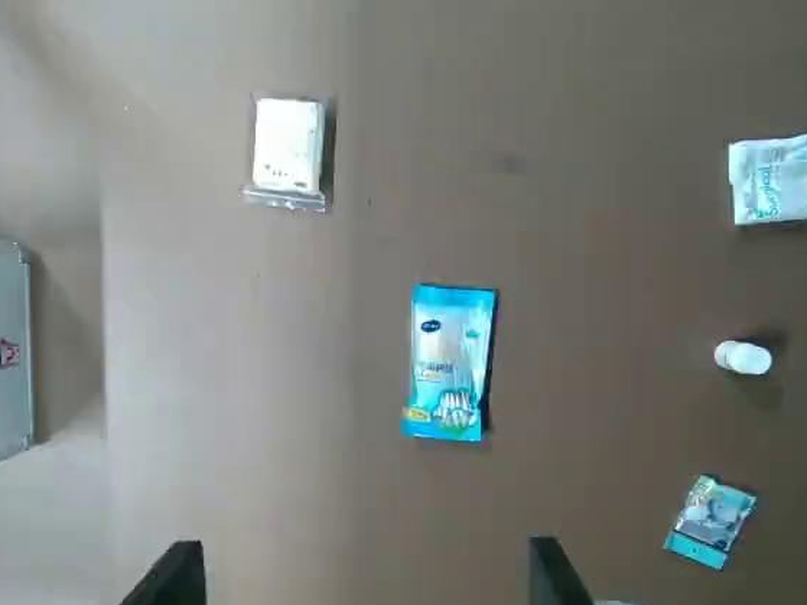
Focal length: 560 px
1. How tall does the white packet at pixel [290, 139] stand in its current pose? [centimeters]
1.9
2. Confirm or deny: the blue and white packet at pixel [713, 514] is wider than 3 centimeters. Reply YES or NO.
YES
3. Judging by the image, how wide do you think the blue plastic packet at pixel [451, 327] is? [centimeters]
8.8
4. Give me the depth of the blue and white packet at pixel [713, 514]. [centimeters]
65.8
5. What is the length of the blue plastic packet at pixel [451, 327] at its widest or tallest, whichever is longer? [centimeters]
17.4
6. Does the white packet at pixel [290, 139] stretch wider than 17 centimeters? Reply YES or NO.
NO
